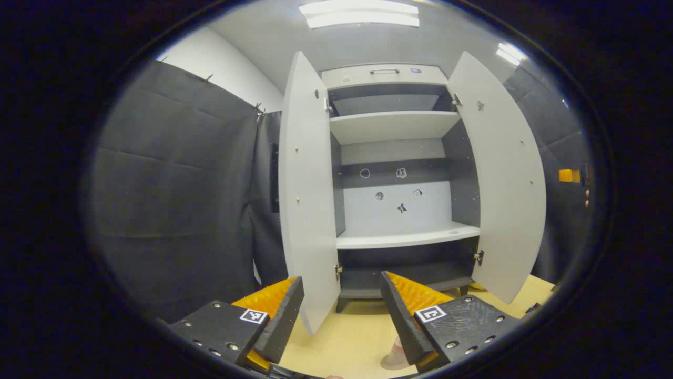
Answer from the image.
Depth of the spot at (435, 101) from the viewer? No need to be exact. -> Roughly 56 cm
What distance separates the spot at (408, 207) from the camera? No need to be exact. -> Roughly 71 cm
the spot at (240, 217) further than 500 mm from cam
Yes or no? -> Yes
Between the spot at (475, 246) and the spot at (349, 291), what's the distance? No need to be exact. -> Roughly 46 cm
